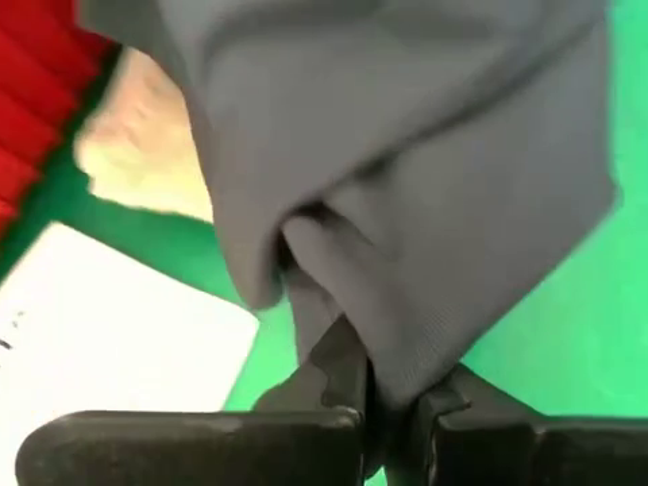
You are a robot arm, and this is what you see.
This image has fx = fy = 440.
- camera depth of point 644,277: 23 cm
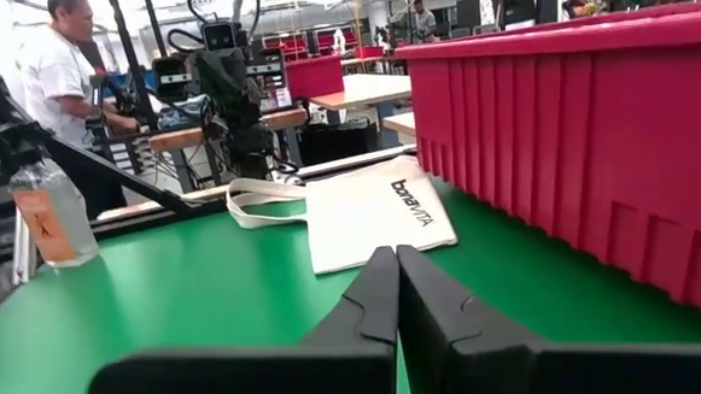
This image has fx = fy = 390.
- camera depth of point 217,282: 50 cm
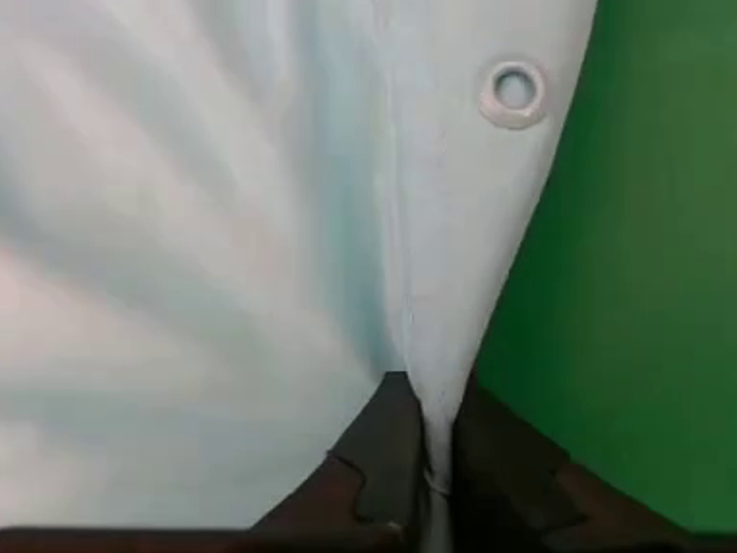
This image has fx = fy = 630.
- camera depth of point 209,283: 14 cm
